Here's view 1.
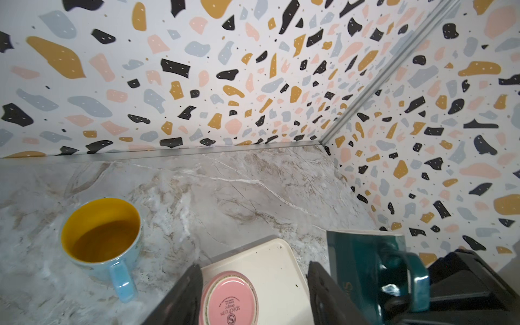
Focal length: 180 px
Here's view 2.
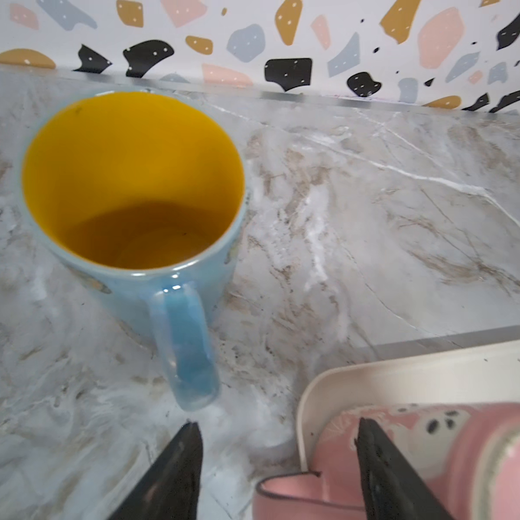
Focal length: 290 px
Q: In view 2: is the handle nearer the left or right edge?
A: Left
